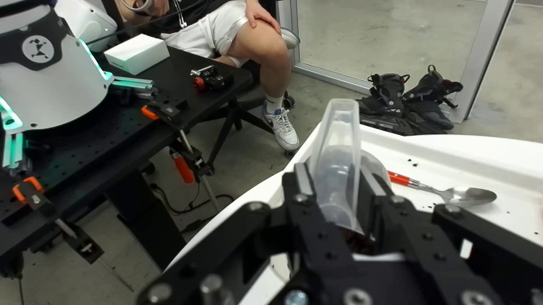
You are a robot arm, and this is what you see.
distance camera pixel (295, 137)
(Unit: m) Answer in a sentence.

The distance from the camera to pixel (295, 137) is 1.67 metres.

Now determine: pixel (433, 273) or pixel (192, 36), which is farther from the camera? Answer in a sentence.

As for pixel (433, 273) and pixel (192, 36), the farther away is pixel (192, 36).

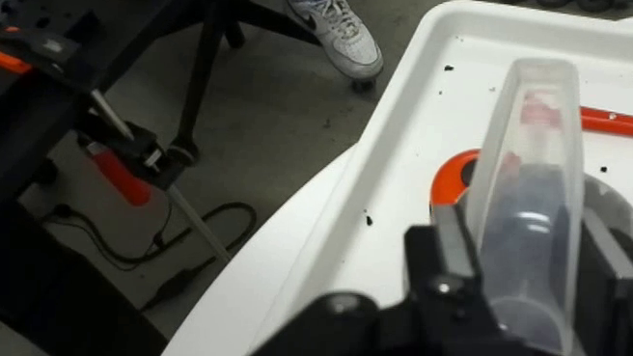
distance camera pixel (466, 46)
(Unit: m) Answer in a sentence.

The distance from the camera to pixel (466, 46) is 0.55 metres.

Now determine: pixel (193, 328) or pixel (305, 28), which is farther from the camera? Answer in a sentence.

As for pixel (193, 328) and pixel (305, 28), the farther away is pixel (305, 28).

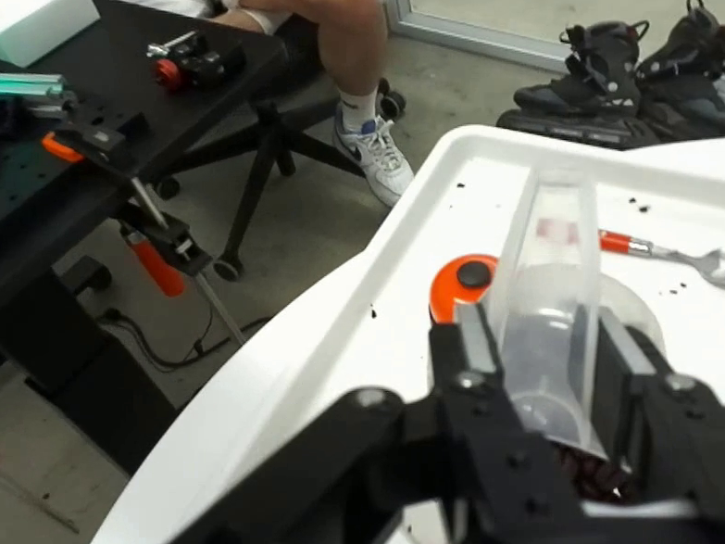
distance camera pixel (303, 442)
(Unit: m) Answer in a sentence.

The distance from the camera to pixel (303, 442) is 0.11 metres.

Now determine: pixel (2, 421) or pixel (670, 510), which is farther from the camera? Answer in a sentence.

As for pixel (2, 421) and pixel (670, 510), the farther away is pixel (2, 421).

